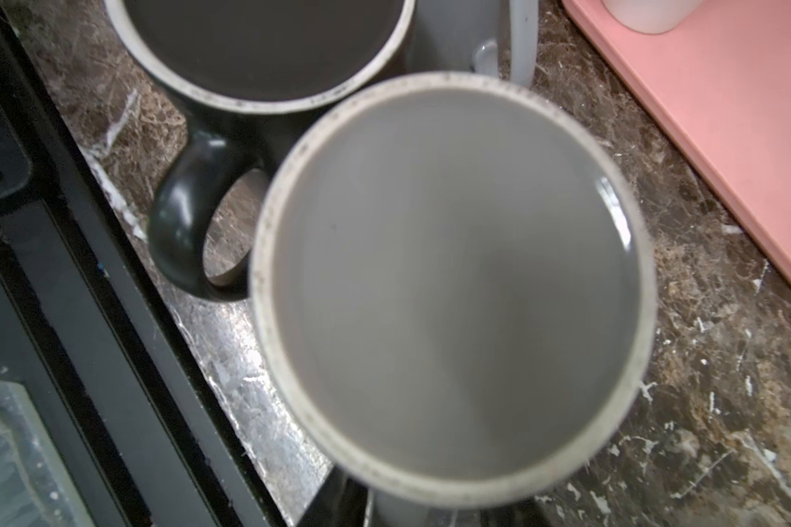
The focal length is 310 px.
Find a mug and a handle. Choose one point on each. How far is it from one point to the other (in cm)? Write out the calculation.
Mug: pixel (251, 64), depth ≈ 7.9 cm
Handle: pixel (214, 161), depth ≈ 8.5 cm
Offset across the image ≈ 2.5 cm
Depth offset = 8.5 − 7.9 = 0.6 cm
Total distance = √(offset across the image² + depth offset²) = √(2.5² + 0.6²) = 2.6 cm
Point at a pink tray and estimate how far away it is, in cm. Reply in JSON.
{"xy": [751, 82], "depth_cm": 21.7}
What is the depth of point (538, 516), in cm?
6.5
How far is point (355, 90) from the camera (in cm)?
7.9
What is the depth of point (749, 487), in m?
0.172
